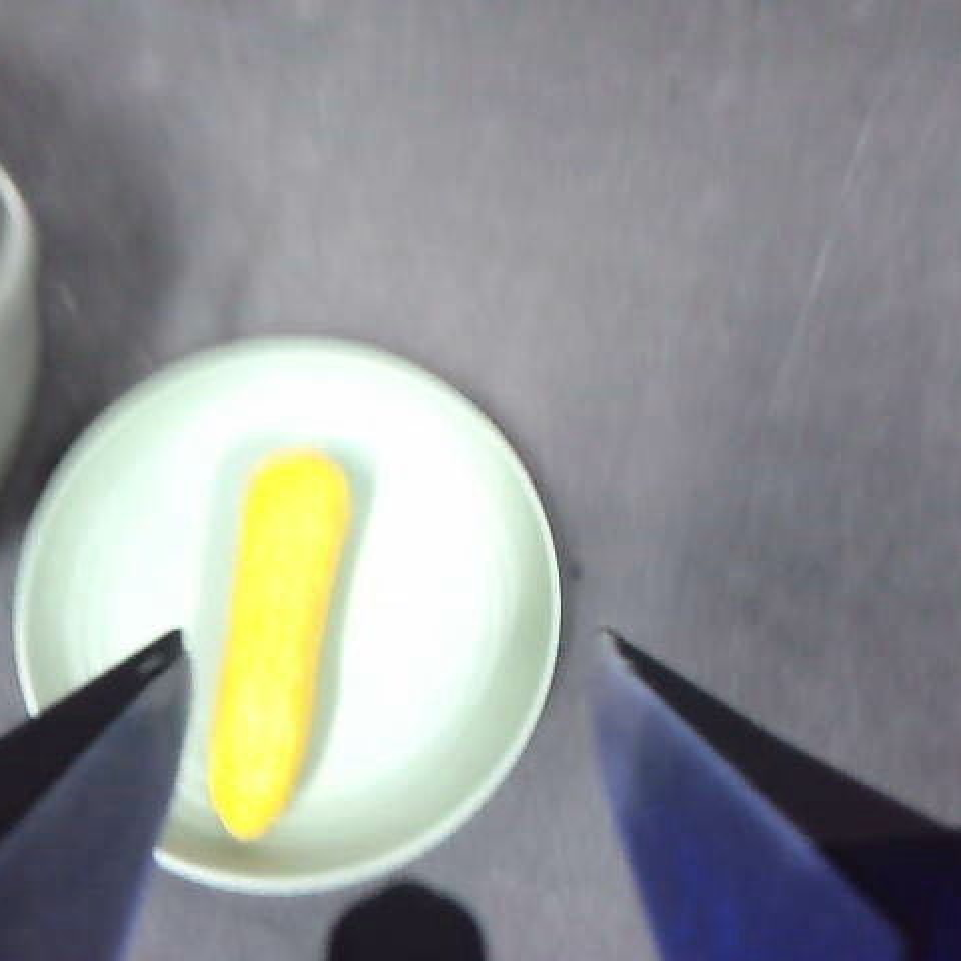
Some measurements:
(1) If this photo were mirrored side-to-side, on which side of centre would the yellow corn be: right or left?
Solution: right
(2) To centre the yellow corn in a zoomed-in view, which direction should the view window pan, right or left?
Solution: left
